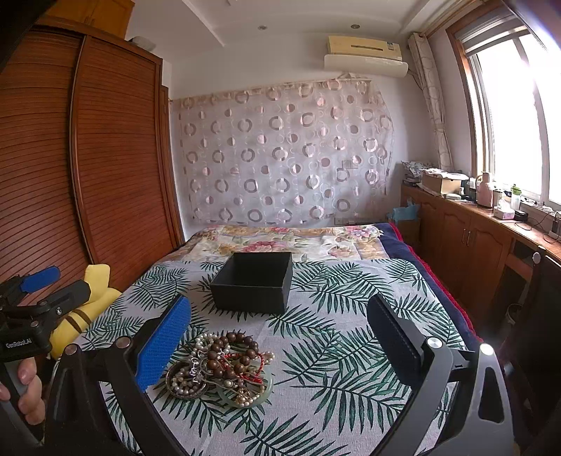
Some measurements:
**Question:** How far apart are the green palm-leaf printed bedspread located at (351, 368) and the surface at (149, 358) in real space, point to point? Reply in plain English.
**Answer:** It's about 253 mm.

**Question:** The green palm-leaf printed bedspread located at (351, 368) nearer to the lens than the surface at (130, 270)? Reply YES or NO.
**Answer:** YES

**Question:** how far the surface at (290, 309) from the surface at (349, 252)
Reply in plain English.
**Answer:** 913 mm or so.

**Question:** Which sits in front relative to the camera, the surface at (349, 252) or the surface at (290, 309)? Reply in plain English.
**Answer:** That's the surface at (290, 309).

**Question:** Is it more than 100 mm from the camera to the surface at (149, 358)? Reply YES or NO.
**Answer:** NO

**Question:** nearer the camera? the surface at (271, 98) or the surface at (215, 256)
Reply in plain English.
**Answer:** The surface at (215, 256) is closest.

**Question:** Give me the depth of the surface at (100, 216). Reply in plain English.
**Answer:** 778 mm.

